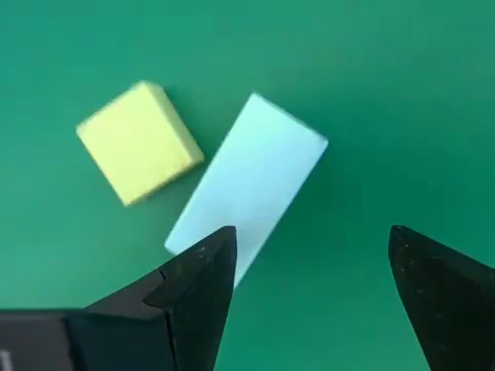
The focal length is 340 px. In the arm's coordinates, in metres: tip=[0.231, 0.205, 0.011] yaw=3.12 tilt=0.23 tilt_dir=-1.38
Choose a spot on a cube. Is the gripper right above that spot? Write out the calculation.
Cube: at (140, 142)
Where the gripper would land: (311, 236)
Gap right in the image: about -0.055 m
Gap up in the image: about 0.034 m
Image right, in the arm's axes = (cos(yaw), sin(yaw)) = (cos(3.12), sin(3.12)) = (-1.000, 0.022)
Image up, in the arm's axes = (-sin(yaw), cos(yaw)) = (-0.022, -1.000)
Move = gap right * image right + gap up * image up = -0.055 * (-1.000, 0.022) + 0.034 * (-0.022, -1.000) = (0.054, -0.035) m
Goal = tip + move = (0.231, 0.205) + (0.054, -0.035) = (0.285, 0.170) m
Distance to move = sqrt(0.054^2 + (-0.035)^2) = 0.064 m
Lined up (within 0.02 m)? 0.064 >= 0.02, so no
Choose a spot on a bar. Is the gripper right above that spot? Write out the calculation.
Bar: at (246, 186)
Where the gripper would land: (311, 236)
Gap right in the image: about -0.020 m
Gap up in the image: about 0.021 m
Image right, in the arm's axes = (cos(yaw), sin(yaw)) = (cos(3.12), sin(3.12)) = (-1.000, 0.022)
Image up, in the arm's axes = (-sin(yaw), cos(yaw)) = (-0.022, -1.000)
Move = gap right * image right + gap up * image up = -0.020 * (-1.000, 0.022) + 0.021 * (-0.022, -1.000) = (0.020, -0.021) m
Goal = tip + move = (0.231, 0.205) + (0.020, -0.021) = (0.251, 0.184) m
Distance to move = sqrt(0.020^2 + (-0.021)^2) = 0.029 m
Lined up (within 0.02 m)? 0.029 >= 0.02, so no
